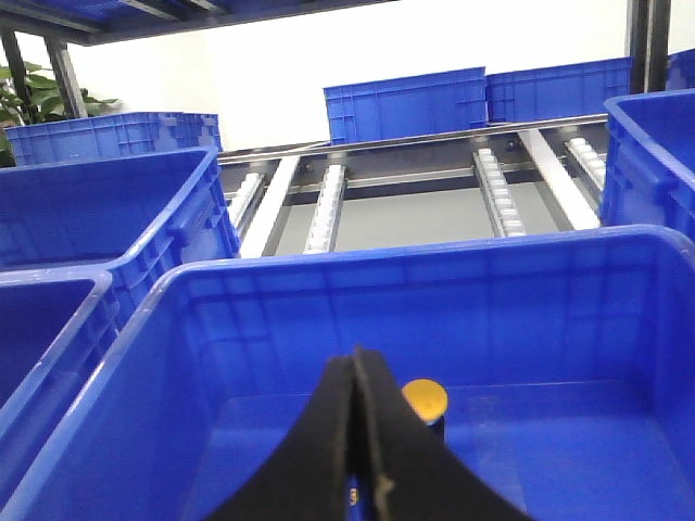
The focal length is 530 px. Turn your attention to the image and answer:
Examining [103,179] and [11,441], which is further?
[103,179]

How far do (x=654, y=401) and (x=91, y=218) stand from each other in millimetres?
767

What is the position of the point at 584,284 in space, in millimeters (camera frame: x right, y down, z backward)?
(191, 30, -438)

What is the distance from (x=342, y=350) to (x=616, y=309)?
0.783 ft

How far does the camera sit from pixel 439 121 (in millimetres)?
1341

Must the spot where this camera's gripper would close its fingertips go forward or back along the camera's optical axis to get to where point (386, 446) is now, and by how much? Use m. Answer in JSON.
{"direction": "back", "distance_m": 0.039}

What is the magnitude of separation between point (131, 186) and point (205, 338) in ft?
1.249

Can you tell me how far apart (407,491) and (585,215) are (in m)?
0.711

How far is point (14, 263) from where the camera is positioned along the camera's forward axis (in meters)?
0.869

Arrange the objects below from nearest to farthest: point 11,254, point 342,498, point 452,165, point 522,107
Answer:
point 342,498, point 11,254, point 452,165, point 522,107

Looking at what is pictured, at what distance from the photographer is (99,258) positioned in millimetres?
847

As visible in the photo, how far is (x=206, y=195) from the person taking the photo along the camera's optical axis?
67.9 centimetres

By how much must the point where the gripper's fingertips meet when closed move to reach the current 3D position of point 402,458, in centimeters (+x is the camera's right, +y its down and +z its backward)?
(0.6, -0.2, 4.2)

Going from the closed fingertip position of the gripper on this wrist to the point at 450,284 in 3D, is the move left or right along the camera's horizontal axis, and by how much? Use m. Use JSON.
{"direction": "right", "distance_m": 0.083}

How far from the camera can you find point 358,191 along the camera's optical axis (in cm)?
104.2

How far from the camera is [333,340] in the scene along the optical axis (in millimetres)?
492

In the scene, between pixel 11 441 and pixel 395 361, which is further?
pixel 395 361

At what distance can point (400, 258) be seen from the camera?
1.445ft

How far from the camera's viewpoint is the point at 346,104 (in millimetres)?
1360

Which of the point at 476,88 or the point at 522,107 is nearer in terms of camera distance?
the point at 476,88

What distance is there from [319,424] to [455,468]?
2.3 centimetres

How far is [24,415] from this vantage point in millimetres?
356

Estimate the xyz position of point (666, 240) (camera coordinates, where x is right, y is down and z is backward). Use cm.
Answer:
(23.5, -0.6, -40.1)

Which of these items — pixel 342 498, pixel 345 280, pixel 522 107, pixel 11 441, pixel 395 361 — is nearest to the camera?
pixel 342 498

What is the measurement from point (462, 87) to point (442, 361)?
38.52 inches

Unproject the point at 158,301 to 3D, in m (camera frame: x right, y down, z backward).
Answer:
(-0.159, 0.043, -0.438)

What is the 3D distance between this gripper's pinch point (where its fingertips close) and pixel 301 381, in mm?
420
